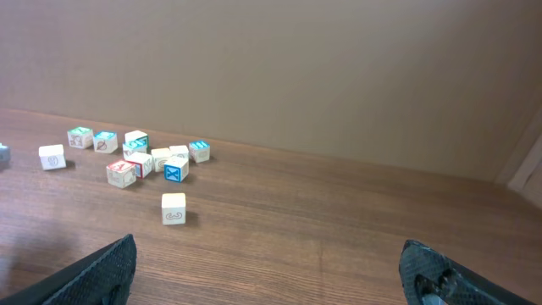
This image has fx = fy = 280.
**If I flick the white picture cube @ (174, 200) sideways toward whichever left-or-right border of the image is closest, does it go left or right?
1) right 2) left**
2) left

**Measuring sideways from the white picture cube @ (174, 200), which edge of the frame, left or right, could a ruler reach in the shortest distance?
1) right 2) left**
2) left

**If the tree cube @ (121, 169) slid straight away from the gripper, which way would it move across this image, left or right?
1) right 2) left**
2) left

